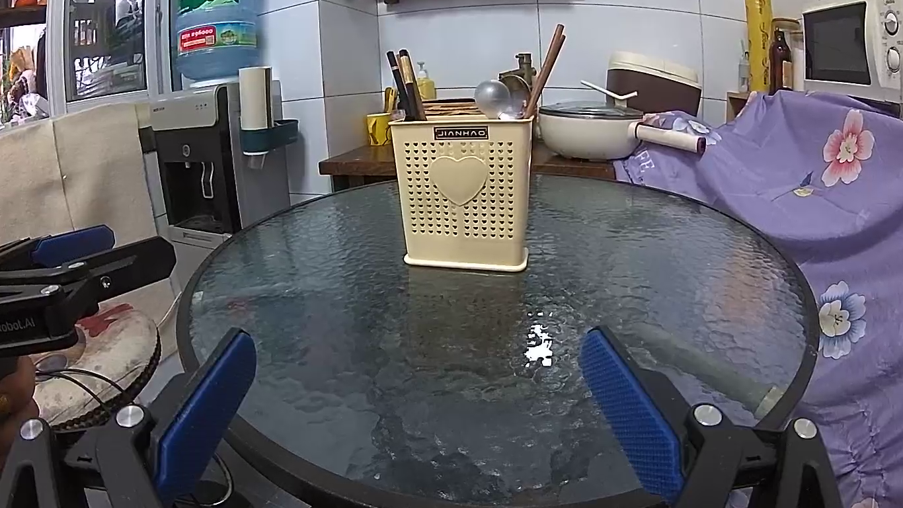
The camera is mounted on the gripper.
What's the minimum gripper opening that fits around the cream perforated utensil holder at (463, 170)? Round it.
Maybe 5 inches.
